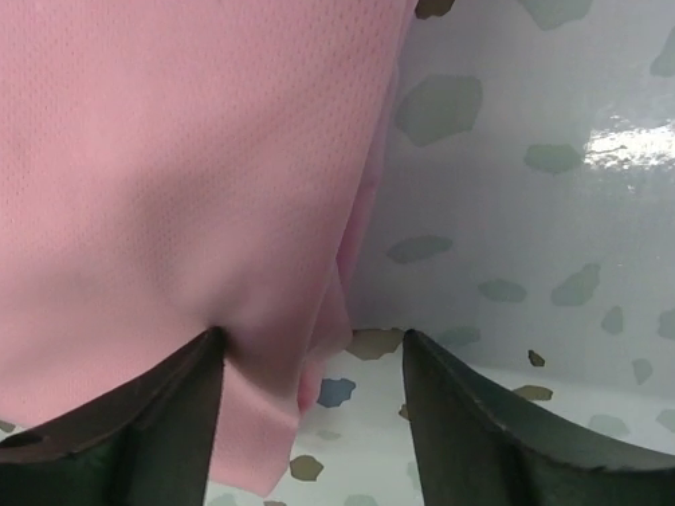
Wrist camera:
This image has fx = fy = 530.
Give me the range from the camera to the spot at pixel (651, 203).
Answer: Estimated at 117 millimeters.
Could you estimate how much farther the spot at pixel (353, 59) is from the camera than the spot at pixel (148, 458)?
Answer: 26 millimeters.
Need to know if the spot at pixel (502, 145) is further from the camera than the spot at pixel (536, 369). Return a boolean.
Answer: False
